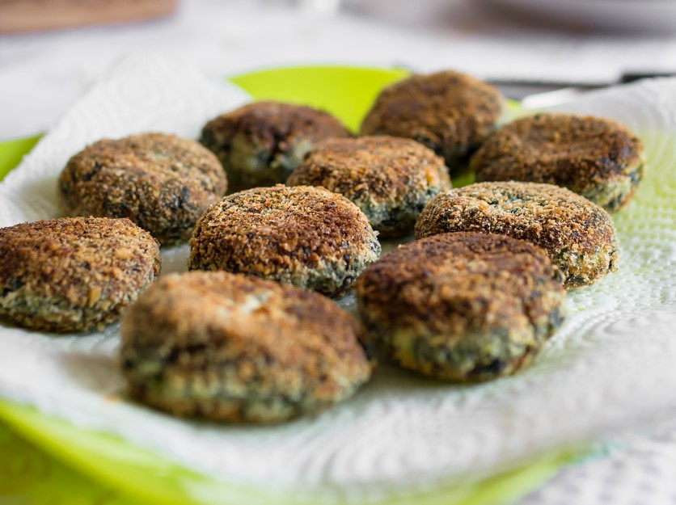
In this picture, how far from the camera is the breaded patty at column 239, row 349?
284 mm
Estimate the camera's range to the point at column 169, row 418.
288 mm
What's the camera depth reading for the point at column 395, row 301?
316 mm
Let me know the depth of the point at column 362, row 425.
298 mm
